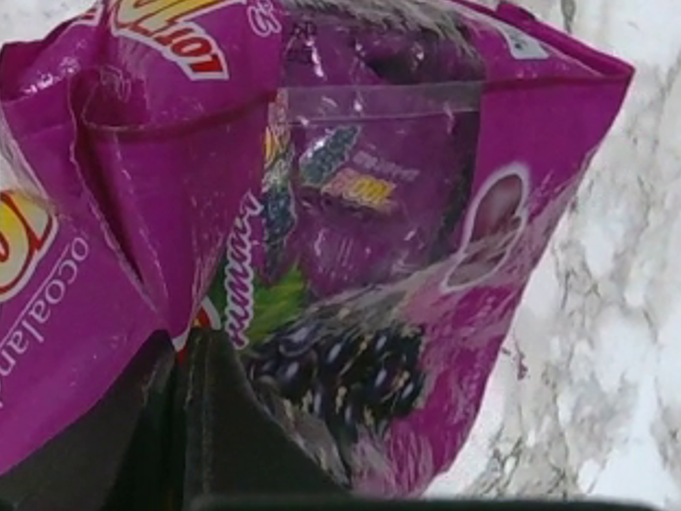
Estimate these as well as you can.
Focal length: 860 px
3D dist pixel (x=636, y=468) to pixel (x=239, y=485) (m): 0.272
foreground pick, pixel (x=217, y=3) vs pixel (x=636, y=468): pixel (x=217, y=3)
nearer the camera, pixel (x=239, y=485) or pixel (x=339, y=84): pixel (x=239, y=485)
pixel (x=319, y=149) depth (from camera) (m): 0.149
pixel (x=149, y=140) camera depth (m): 0.117
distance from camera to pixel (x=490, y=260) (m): 0.198
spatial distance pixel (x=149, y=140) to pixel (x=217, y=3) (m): 0.031
